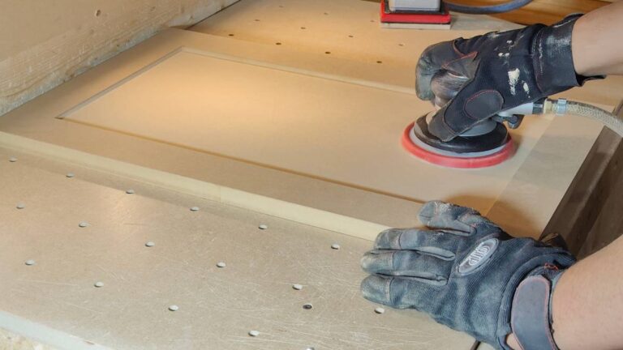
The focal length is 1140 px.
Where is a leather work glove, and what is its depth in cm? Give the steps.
Pixel: (494, 73)
Edges: (419, 97), (570, 47)
Span in the image = √((570 - 419)² + (97 - 47)²) = 159 px
Actual span ≈ 20.5 cm
Distance from the camera = focal length · actual span / span in the image = 1140 · 20.5 / 159 = 147.0 cm
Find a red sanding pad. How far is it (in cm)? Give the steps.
Pixel: (457, 160)
Edges: (402, 145), (509, 157)
Span in the image = √((509 - 402)² + (157 - 145)²) = 108 px
Actual span ≈ 14.8 cm
Distance from the camera = focal length · actual span / span in the image = 1140 · 14.8 / 108 = 156.2 cm
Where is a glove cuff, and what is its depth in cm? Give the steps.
Pixel: (556, 57)
Edges: (556, 23), (556, 92)
Span in the image = 92 - 23 = 69 px
Actual span ≈ 8.9 cm
Distance from the camera = focal length · actual span / span in the image = 1140 · 8.9 / 69 = 147.0 cm
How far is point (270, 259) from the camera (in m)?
1.38
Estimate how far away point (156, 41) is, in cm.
192.4
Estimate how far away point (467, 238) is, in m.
1.32
